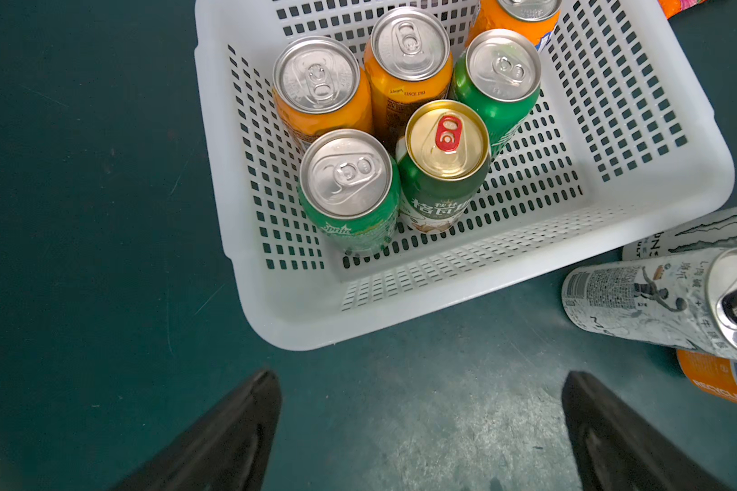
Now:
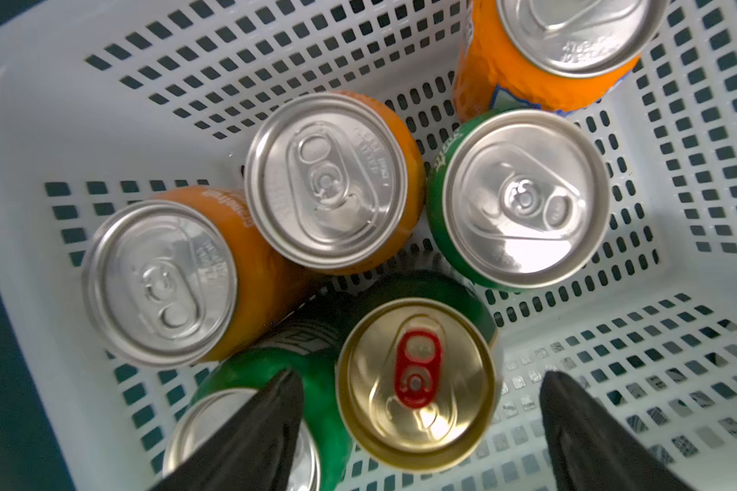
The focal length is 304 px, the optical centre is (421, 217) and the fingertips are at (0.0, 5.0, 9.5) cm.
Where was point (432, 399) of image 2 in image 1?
[454, 149]
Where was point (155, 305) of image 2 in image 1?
[312, 82]
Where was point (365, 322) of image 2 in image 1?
[423, 108]
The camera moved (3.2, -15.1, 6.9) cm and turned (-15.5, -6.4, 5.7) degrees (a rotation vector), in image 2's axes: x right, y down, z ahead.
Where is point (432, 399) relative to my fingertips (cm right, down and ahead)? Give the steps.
In image 1: (454, 149)
Lens distortion: small
Corrected for the turn = (454, 149) rotated by (15.5, 6.4, -5.7) degrees = (482, 47)
Shift in y = 47 − 399 = -352 px
Pixels from centre = 47 − 217 = -170 px
Depth = (focal length × move down − pixels from centre × move ahead) ÷ shift = (304 × (-15.1) − (-170) × 6.9) ÷ (-352) = (-4590.4 − (-1173)) ÷ (-352) = -3417.4 ÷ (-352) = 9.7 cm
Right of the camera ≈ 0.3 cm
Down from the camera ≈ 5.5 cm
Offset = (right, down, depth) − fingertips = (0.3, 5.5, 9.7) − (0.0, 5.0, 9.5) = (0.3, 0.5, 0.2) cm
Would closing now pinch that exact spot? yes
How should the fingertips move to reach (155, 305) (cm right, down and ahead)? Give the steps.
In image 1: (312, 82)
Lens distortion: small
Corrected for the turn = (312, 82) rotated by (15.5, 6.4, -5.7) degrees = (315, -12)
Shift in y = -12 − 305 = -317 px
Pixels from centre = -12 − 217 = -229 px
Depth = (focal length × move down − pixels from centre × move ahead) ÷ shift = (304 × (-15.1) − (-229) × 6.9) ÷ (-317) = (-4590.4 − (-1580.1)) ÷ (-317) = -3010.3 ÷ (-317) = 9.5 cm
Right of the camera ≈ -8.4 cm
Down from the camera ≈ 2.6 cm
Offset = (right, down, depth) − fingertips = (-8.4, 2.6, 9.5) − (0.0, 5.0, 9.5) = (-8.4, -2.4, 0.0) cm
Would closing now pinch that exact spot? no
